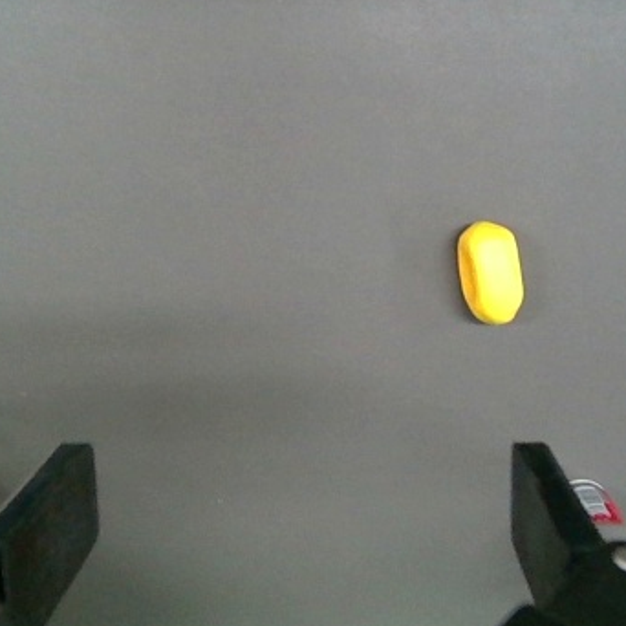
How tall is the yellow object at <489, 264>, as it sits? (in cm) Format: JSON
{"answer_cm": 4.4}
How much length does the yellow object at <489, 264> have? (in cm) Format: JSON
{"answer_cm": 7.8}
